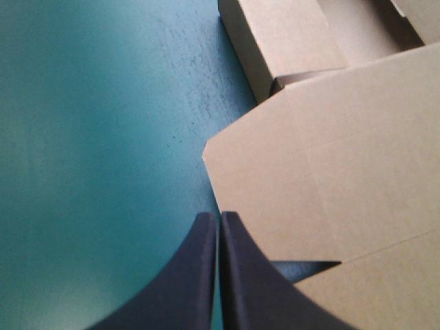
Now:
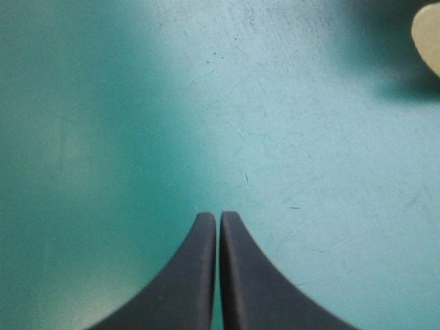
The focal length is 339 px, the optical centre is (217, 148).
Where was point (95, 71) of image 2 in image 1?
[63, 151]
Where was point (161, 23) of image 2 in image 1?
[125, 105]
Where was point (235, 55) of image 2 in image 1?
[192, 139]
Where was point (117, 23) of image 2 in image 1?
[82, 102]
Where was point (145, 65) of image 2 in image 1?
[110, 147]
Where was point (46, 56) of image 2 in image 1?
[13, 134]
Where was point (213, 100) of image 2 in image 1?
[172, 184]
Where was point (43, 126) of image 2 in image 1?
[13, 207]
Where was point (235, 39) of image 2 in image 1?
[192, 124]
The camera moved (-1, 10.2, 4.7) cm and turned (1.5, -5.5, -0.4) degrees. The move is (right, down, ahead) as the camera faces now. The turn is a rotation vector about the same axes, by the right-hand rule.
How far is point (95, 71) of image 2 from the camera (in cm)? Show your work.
Same point in image 1: (63, 151)
Lens distortion: small
With the camera's turn undone = (63, 151) rotated by (-1.5, 5.5, 0.4) degrees = (101, 159)
Parallax in y = 159 - 71 = 88 px
Pixels from centre = 159 - 148 = 11 px
Depth = (focal length × move down - pixels from centre × move ahead) / parallax = (339 × 10.2 - 11 × 4.7) / 88 = (3457.8 - 51.7) / 88 = 3406.1 / 88 = 38.7 cm
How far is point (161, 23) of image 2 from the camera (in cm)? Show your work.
Same point in image 1: (125, 105)
Lens distortion: small
With the camera's turn undone = (125, 105) rotated by (-1.5, 5.5, 0.4) degrees = (160, 114)
Parallax in y = 114 - 23 = 91 px
Pixels from centre = 114 - 148 = -34 px
Depth = (focal length × move down - pixels from centre × move ahead) / parallax = (339 × 10.2 - (-34) × 4.7) / 91 = (3457.8 - (-159.8)) / 91 = 3617.6 / 91 = 39.8 cm
